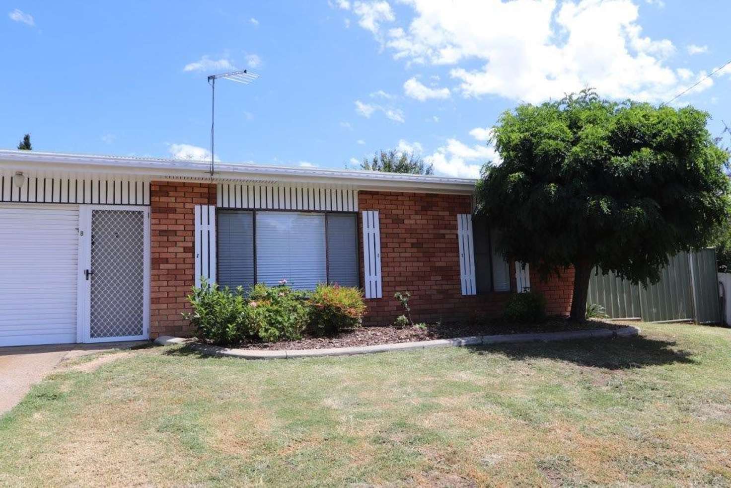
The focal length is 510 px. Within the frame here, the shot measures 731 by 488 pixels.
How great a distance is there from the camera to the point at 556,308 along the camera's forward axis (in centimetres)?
1104

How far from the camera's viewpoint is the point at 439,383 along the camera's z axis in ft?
17.9

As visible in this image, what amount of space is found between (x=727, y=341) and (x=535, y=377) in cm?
522

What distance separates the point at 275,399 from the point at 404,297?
16.4 feet

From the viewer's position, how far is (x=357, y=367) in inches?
241

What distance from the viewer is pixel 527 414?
4.48 metres

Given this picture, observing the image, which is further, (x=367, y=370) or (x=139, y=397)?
(x=367, y=370)

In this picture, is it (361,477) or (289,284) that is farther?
(289,284)

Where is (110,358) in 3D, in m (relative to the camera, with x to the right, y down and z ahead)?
(-3.38, 1.51, 6.74)

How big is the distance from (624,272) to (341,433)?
673 cm

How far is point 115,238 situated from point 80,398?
4.05 meters

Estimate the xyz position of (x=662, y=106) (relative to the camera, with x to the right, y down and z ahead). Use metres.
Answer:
(4.74, -2.19, 8.12)

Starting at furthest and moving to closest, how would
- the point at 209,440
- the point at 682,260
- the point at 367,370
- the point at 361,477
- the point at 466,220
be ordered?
the point at 682,260
the point at 466,220
the point at 367,370
the point at 209,440
the point at 361,477

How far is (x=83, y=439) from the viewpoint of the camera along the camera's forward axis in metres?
3.90

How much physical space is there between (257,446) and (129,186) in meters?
6.10

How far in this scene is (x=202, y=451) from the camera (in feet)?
12.0

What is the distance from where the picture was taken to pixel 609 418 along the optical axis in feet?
14.6

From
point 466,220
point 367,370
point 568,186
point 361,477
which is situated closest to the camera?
point 361,477

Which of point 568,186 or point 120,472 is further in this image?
point 568,186

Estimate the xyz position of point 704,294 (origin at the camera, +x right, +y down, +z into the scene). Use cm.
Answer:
(838, 126, 1258)

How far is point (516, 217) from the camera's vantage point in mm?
8531

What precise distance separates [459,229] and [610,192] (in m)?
3.14

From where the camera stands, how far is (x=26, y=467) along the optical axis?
11.1 ft
